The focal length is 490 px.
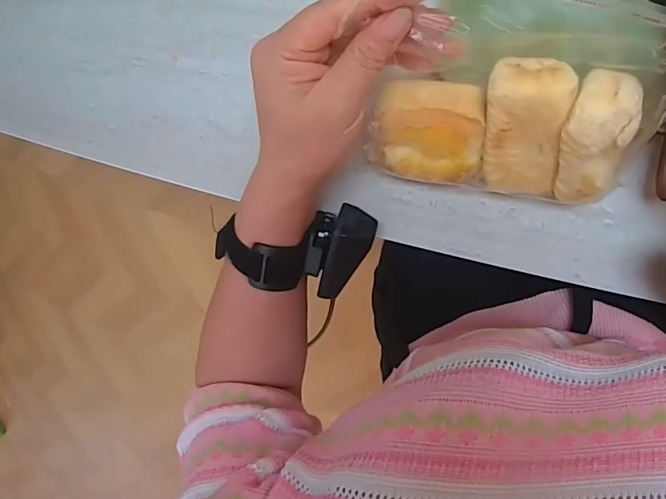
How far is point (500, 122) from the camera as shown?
251 millimetres

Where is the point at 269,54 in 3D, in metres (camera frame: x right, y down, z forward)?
(-0.036, -0.095, 0.231)

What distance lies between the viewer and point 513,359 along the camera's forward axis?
23.9 centimetres

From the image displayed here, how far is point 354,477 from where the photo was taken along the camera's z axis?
215 mm

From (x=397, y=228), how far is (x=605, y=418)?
196 mm

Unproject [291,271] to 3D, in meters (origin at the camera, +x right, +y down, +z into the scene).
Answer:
(-0.028, 0.015, 0.329)

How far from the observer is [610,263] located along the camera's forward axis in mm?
315

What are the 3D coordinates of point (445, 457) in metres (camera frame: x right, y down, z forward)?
(0.047, 0.097, 0.208)

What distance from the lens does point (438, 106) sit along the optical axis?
0.865 feet

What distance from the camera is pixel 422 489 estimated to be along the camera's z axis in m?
0.197

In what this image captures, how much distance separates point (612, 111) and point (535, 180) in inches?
2.96

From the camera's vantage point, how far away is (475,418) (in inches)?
8.54

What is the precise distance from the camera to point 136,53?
378 mm

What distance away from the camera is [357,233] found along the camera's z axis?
1.083 ft
